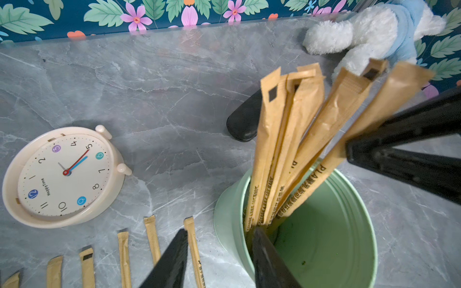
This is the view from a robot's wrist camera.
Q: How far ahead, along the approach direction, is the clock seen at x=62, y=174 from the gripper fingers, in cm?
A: Close to 11.3 cm.
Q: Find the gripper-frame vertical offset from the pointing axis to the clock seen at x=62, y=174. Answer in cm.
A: In the gripper's own frame, the vertical correction needed to align with the clock seen at x=62, y=174 is 4.3 cm down.
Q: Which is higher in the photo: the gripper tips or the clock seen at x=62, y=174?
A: In the photo, the clock seen at x=62, y=174 appears higher than the gripper tips.
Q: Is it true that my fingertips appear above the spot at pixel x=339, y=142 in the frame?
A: No.
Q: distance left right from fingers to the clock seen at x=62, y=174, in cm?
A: 21.5 cm left to line up with the clock seen at x=62, y=174.
